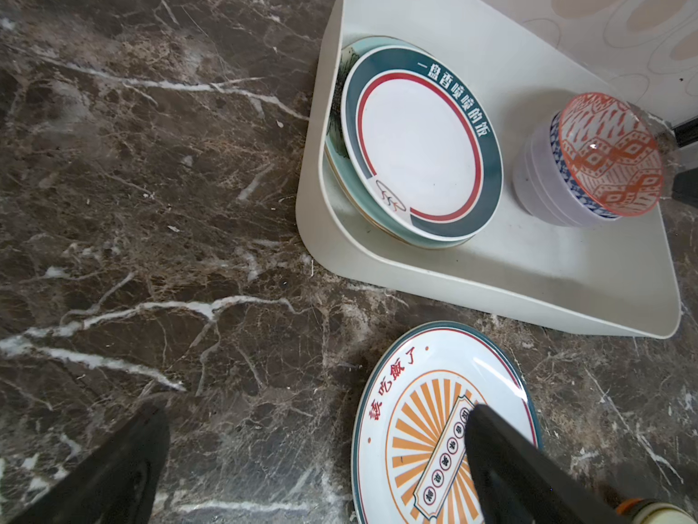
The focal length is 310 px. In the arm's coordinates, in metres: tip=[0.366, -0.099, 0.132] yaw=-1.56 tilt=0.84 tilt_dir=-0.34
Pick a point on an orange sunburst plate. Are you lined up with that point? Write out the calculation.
Orange sunburst plate: at (426, 427)
Where the gripper would land if lowered vertically: (245, 389)
Gap right in the picture ~ 0.141 m
Gap up in the picture ~ -0.032 m
Picture right, in the arm's axes = (cos(yaw), sin(yaw)) = (cos(-1.56), sin(-1.56)) = (0.011, -1.000)
Picture up, in the arm's axes = (-sin(yaw), cos(yaw)) = (1.000, 0.011)
Move = gap right * picture right + gap up * picture up = 0.141 * (0.011, -1.000) + (-0.032) * (1.000, 0.011) = (-0.030, -0.141) m
Target = tip + move = (0.366, -0.099) + (-0.030, -0.141) = (0.336, -0.240) m
Length of the move = sqrt((-0.030)**2 + (-0.141)**2) = 0.144 m
Lined up (within 0.02 m)? 0.144 >= 0.02, so no
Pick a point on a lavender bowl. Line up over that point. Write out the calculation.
Lavender bowl: at (538, 186)
Where the gripper would land if lowered vertically: (245, 389)
Gap right in the picture ~ 0.265 m
Gap up in the picture ~ 0.164 m
Picture right, in the arm's axes = (cos(yaw), sin(yaw)) = (cos(-1.56), sin(-1.56)) = (0.011, -1.000)
Picture up, in the arm's axes = (-sin(yaw), cos(yaw)) = (1.000, 0.011)
Move = gap right * picture right + gap up * picture up = 0.265 * (0.011, -1.000) + 0.164 * (1.000, 0.011) = (0.167, -0.263) m
Target = tip + move = (0.366, -0.099) + (0.167, -0.263) = (0.533, -0.362) m
Length of the move = sqrt(0.167**2 + (-0.263)**2) = 0.312 m
Lined up before moving (within 0.02 m)? 0.312 >= 0.02, so no
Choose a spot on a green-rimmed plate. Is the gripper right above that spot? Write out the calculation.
Green-rimmed plate: at (420, 143)
Where the gripper would land if lowered vertically: (245, 389)
Gap right in the picture ~ 0.154 m
Gap up in the picture ~ 0.203 m
Picture right, in the arm's axes = (cos(yaw), sin(yaw)) = (cos(-1.56), sin(-1.56)) = (0.011, -1.000)
Picture up, in the arm's axes = (-sin(yaw), cos(yaw)) = (1.000, 0.011)
Move = gap right * picture right + gap up * picture up = 0.154 * (0.011, -1.000) + 0.203 * (1.000, 0.011) = (0.205, -0.152) m
Target = tip + move = (0.366, -0.099) + (0.205, -0.152) = (0.571, -0.251) m
Length of the move = sqrt(0.205**2 + (-0.152)**2) = 0.255 m
Lined up (within 0.02 m)? 0.255 >= 0.02, so no
